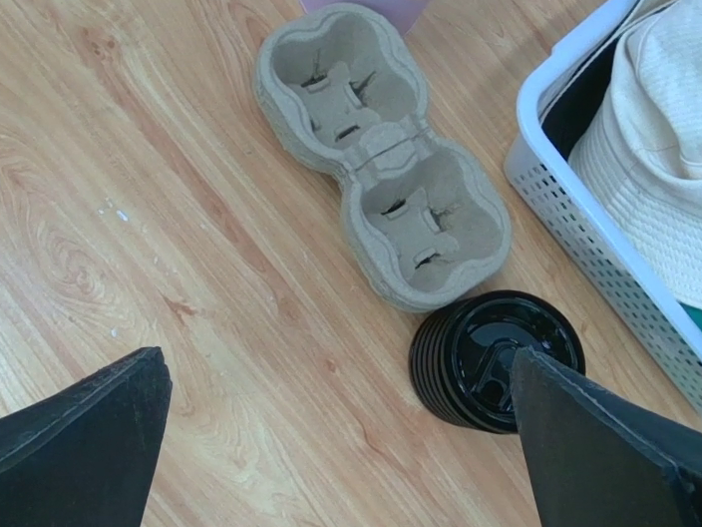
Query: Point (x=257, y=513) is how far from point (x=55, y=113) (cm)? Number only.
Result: 30.4
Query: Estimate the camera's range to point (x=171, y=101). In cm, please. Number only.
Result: 46.4
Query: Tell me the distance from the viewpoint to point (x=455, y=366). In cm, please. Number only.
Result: 39.1
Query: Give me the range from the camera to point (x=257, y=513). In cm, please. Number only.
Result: 42.1
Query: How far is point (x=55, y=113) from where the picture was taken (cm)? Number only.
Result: 44.0
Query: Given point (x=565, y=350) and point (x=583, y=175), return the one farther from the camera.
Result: point (x=583, y=175)
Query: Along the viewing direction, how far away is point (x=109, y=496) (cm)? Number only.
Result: 10.9
